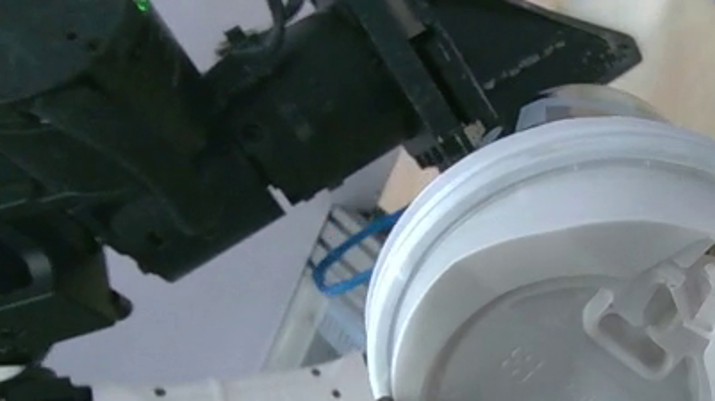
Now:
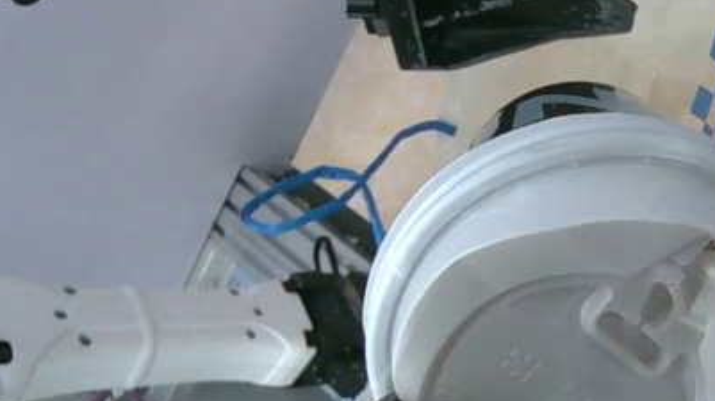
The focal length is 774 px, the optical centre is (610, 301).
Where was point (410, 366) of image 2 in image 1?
moved
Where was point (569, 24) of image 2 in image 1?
moved
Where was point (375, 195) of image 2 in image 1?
hidden
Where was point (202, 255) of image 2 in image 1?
[299, 291]
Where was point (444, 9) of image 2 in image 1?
moved
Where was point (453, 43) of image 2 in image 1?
moved
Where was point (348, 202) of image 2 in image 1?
hidden
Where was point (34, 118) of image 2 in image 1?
hidden
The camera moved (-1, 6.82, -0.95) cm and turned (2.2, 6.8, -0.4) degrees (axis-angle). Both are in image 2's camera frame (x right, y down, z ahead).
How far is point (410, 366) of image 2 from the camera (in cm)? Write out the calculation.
Same point in image 1: it moved, so can't triangulate
Estimated depth ≈ 13.1 cm
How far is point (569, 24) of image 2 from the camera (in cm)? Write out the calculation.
Same point in image 1: it moved, so can't triangulate
Estimated depth ≈ 27.5 cm
